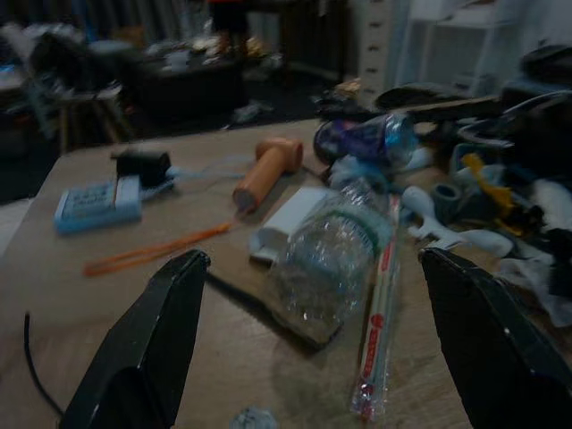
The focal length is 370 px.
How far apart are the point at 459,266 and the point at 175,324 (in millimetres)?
71

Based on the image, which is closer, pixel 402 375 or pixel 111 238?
pixel 402 375

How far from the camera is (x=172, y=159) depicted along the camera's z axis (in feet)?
1.682

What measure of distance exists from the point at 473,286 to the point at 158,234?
0.334m

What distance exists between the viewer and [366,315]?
0.272 metres

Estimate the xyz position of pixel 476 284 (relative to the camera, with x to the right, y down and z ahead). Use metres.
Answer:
(0.043, 0.017, 0.083)

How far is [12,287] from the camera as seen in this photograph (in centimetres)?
31.1

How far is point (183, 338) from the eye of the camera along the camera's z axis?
86 mm

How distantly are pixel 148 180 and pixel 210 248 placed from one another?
148 millimetres

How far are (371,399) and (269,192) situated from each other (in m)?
0.251

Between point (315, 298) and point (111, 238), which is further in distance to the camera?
point (111, 238)

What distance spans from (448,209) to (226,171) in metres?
0.271

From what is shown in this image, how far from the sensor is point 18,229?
386 mm

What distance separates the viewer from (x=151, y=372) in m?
0.068

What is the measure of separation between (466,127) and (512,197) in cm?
16.1

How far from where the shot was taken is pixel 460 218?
0.358 metres

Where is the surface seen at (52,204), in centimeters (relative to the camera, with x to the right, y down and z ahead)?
(-27.9, -0.9, 42.4)

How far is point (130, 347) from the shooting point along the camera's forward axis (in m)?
0.067

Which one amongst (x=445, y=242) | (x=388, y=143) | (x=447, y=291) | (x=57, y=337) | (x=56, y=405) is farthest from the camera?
(x=388, y=143)

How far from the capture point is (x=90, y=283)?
0.312 meters

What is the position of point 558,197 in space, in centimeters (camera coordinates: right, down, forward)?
(25.0, -1.4, 33.8)

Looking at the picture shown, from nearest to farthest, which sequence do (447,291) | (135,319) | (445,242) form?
(135,319)
(447,291)
(445,242)

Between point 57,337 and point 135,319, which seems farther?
point 57,337
